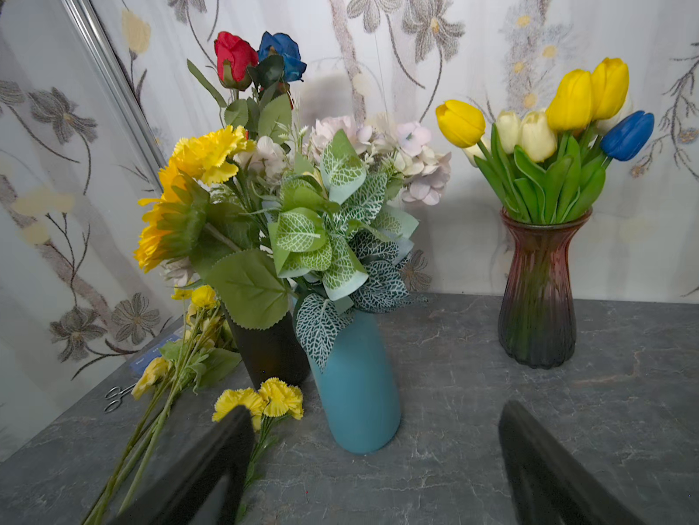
[request] Reading the photo row by row from the bottom, which of the black vase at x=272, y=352 or the bloom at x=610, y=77 would you reach first?
1) the bloom
2) the black vase
[reply] 2
[request] If the black vase and the yellow tulip at x=461, y=123 were towed in a line straight toward the camera, would the yellow tulip at x=461, y=123 be in front?
1) yes
2) no
[reply] 1
[request] Is it correct to say that the black vase sits farther from the camera than the bloom?
1) yes
2) no
[reply] 1
[request] In a horizontally flipped copy of this image, which side of the blue tulip at x=628, y=137 would the black vase be on, left or right?
1) right
2) left
[reply] 1
[request] Which side border of the image, left or right, has less space between it and the blue tulip at x=628, y=137?
1) left
2) right
[reply] 2
[request] Which way would you flick the bloom, right or left from the camera's view, to widen its gap to the black vase?
1) right
2) left
[reply] 1
